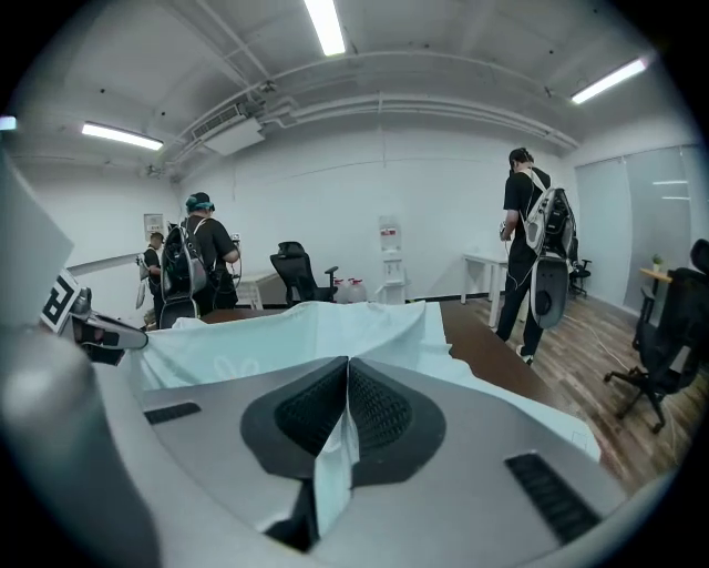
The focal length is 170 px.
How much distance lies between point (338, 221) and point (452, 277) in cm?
183.4

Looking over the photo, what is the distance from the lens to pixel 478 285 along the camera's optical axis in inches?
86.38

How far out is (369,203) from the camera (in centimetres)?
217.3

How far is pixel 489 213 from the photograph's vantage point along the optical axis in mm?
1948

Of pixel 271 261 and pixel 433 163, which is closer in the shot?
pixel 271 261

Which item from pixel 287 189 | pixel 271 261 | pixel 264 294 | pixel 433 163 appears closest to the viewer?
pixel 271 261

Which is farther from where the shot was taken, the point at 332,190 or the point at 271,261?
the point at 332,190

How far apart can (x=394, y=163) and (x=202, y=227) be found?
2336mm

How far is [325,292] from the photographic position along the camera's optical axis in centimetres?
189.7

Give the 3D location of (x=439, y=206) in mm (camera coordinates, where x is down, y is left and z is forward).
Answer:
(-997, -1207, 2048)

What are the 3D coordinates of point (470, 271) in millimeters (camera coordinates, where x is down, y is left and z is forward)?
(-118, -1753, 2171)

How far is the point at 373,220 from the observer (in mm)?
2210

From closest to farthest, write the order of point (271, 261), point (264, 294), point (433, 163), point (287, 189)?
point (271, 261) < point (433, 163) < point (287, 189) < point (264, 294)

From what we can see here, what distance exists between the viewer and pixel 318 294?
1736 mm

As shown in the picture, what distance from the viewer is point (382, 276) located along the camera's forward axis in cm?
216.9

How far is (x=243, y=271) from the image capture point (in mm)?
2631

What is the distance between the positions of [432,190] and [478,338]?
229.6cm

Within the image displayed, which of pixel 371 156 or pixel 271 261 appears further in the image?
pixel 371 156

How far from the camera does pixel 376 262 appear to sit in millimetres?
2323

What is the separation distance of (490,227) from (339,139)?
100.61 inches

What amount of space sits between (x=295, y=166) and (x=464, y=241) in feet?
8.926

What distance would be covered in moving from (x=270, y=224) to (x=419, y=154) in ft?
7.981

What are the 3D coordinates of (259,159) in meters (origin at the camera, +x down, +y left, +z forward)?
(-1.980, 1.515, 2.208)
